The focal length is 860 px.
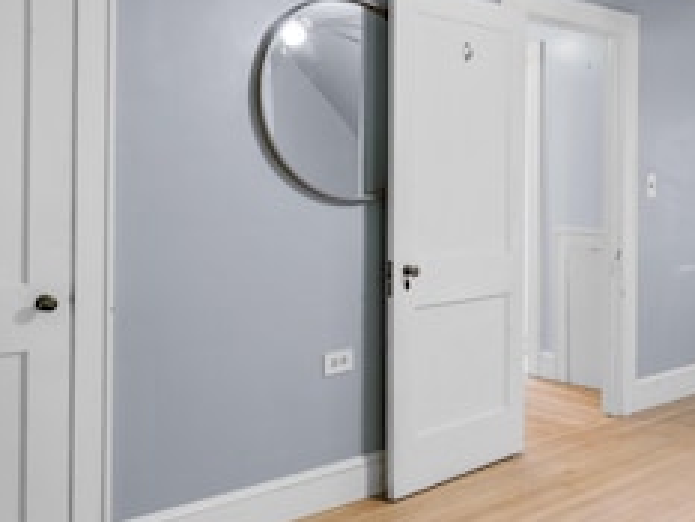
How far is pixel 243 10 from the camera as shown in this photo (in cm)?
330

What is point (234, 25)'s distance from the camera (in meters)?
3.29

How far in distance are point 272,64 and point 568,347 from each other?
2.98 metres

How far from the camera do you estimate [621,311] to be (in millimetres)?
4603

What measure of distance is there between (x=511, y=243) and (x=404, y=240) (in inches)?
24.9

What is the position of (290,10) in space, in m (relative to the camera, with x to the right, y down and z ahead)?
(-0.19, -0.96, 3.39)

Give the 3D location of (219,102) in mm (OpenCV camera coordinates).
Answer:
(-423, -576, 3287)

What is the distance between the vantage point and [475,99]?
3762 millimetres

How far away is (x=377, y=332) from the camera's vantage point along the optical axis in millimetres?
3723

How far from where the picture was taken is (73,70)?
9.87ft

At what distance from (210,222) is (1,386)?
0.79 metres

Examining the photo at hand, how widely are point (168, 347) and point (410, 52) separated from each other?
143 cm

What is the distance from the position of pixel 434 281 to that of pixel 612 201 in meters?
1.42

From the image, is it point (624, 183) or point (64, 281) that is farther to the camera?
point (624, 183)

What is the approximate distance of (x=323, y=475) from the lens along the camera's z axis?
11.9ft

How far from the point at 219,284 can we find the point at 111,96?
0.74 m

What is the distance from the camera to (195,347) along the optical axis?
3.30 m

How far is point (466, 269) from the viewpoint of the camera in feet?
12.6

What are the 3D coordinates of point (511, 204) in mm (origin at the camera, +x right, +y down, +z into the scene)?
(765, -263, 3961)
